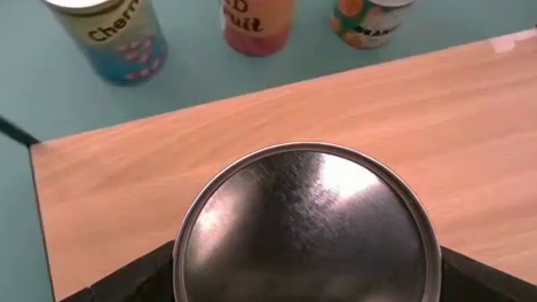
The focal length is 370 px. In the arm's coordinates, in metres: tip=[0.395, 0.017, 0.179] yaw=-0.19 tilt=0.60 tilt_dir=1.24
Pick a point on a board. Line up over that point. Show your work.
Board: at (494, 155)
Where the gripper would land: (302, 257)
Error right in the image ≈ 0.170 m
Error up in the image ≈ 0.085 m
Image right, in the arm's axes = (cos(yaw), sin(yaw)) = (cos(-0.19), sin(-0.19)) = (0.982, -0.189)
Image up, in the arm's axes = (-sin(yaw), cos(yaw)) = (0.189, 0.982)
Move = error right * image right + error up * image up = 0.170 * (0.982, -0.189) + 0.085 * (0.189, 0.982) = (0.183, 0.051) m
New position = tip + move = (0.395, 0.017) + (0.183, 0.051) = (0.578, 0.068) m
Length of the move = sqrt(0.183^2 + 0.051^2) = 0.190 m
Lined up already (within 0.02 m)? 0.190 >= 0.02, so no
